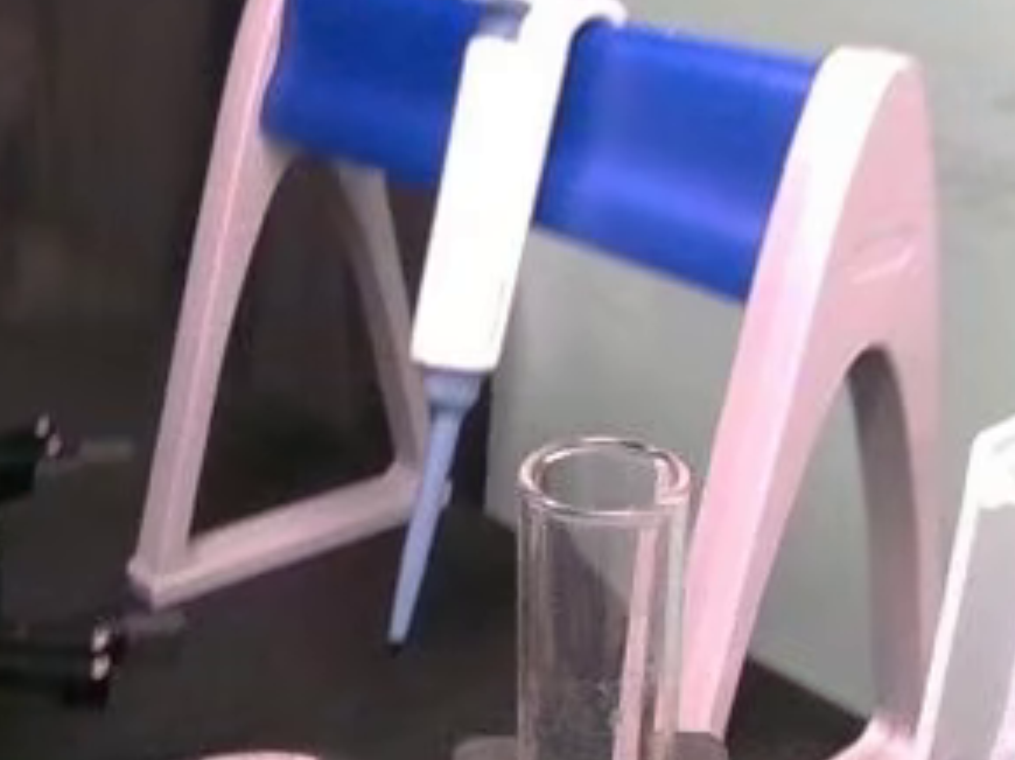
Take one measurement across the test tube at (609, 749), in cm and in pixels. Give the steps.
Physical size ≈ 1.5 cm
Edge pixels: (519, 749), (666, 749)
Size in pixels = 666 − 519 = 147 px
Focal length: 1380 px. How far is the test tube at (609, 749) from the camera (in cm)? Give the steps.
Depth = focal length × physical size ÷ size in pixels = 1380 × 1.5 ÷ 147 = 14.1 cm
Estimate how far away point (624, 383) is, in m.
1.011
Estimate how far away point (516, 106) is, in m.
0.416
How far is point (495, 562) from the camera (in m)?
0.655
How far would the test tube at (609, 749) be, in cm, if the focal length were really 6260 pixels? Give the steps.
Depth = focal length × physical size ÷ size in pixels = 6260 × 1.5 ÷ 147 = 63.9 cm
